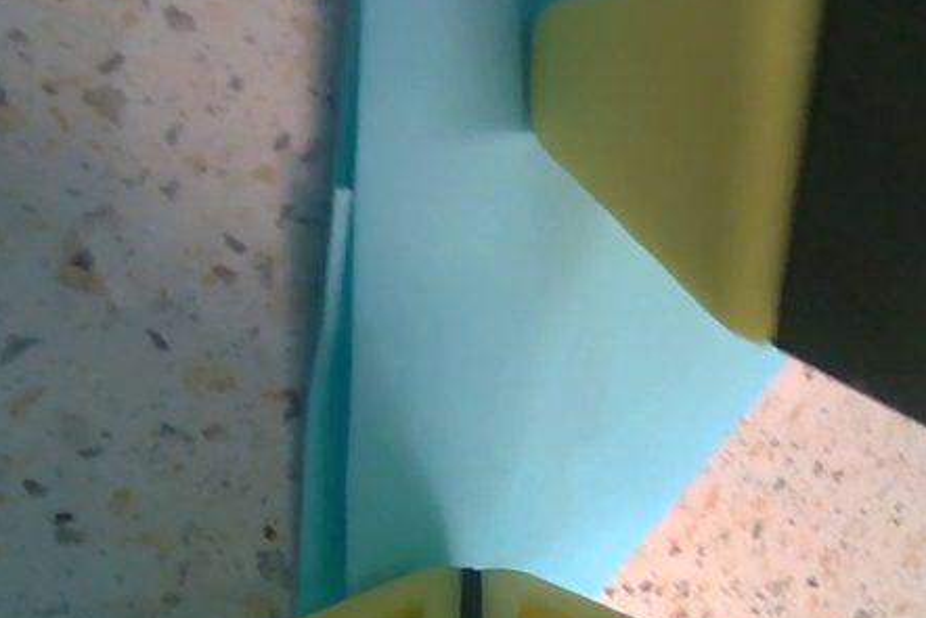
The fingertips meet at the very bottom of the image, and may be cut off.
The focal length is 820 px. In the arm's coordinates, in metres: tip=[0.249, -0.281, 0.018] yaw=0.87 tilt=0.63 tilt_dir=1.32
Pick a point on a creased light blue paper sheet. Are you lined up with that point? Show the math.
Creased light blue paper sheet: pixel (533, 388)
Spot straight below the gripper: (432, 573)
Offset right in the image ≈ 0.010 m
Offset up in the image ≈ 0.024 m
Image right, in the arm's axes = (cos(yaw), sin(yaw)) = (cos(0.87), sin(0.87)) = (0.645, 0.764)
Image up, in the arm's axes = (-sin(yaw), cos(yaw)) = (-0.764, 0.645)
Move = offset right × image right + offset up × image up = 0.010 × (0.645, 0.764) + 0.024 × (-0.764, 0.645) = (-0.012, 0.023) m
Goal = tip + move = (0.249, -0.281) + (-0.012, 0.023) = (0.237, -0.258) m
Distance to move = √((-0.012)² + 0.023²) = 0.026 m
Lined up (within 0.02 m)? 0.026 ≥ 0.02, so no
